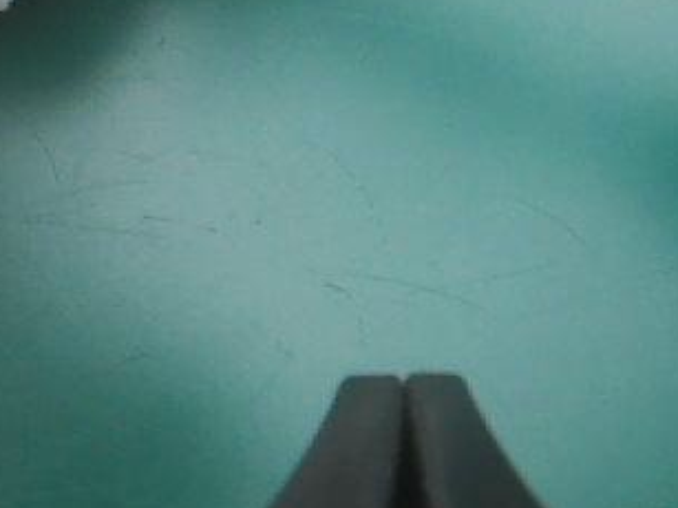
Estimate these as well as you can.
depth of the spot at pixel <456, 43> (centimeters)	36
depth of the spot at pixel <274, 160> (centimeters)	35
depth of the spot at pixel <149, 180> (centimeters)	34
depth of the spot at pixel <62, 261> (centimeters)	34
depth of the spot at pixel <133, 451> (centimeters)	33
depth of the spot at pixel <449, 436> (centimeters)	10
